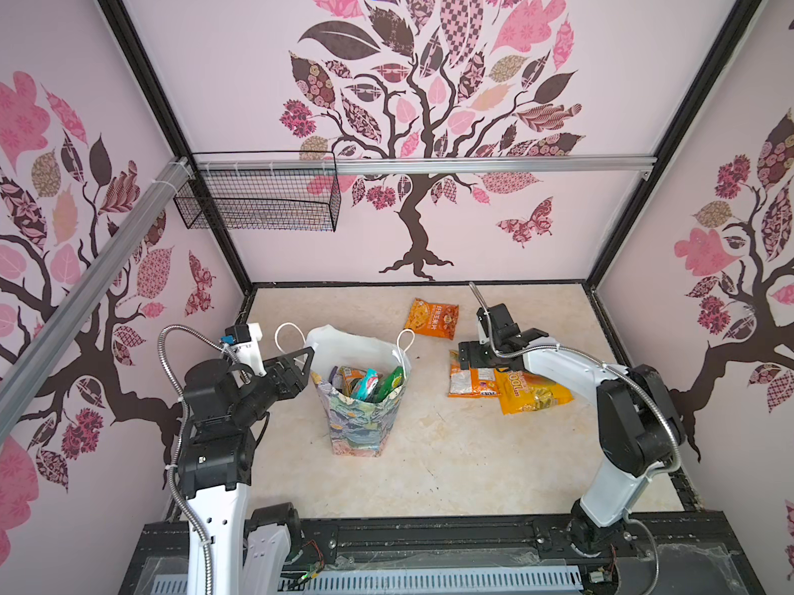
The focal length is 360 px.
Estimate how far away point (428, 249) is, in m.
1.19
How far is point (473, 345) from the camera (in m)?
0.87
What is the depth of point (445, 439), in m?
0.90
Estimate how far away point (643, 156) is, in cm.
95.0
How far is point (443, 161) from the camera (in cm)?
95.0
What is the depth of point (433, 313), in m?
1.13
